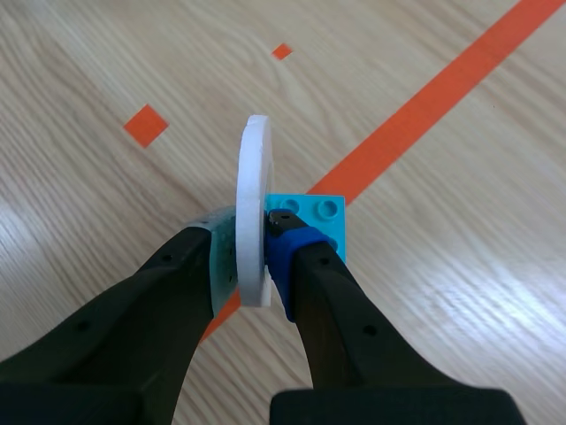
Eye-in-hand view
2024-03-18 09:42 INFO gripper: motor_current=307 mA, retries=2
Input: distance camera the white disc at (x=255, y=208)
In cm, please. Format: JSON
Output: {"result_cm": 9.9}
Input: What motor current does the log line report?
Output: 307 mA
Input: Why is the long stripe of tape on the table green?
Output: The long stripe on the table is actually orange-red, not green.
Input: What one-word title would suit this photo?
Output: Grasping
Input: how far is it the spot at pixel (x=507, y=243) to the spot at pixel (x=161, y=174)
In cm, please. Format: JSON
Output: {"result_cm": 18.5}
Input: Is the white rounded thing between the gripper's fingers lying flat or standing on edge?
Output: Standing on edge
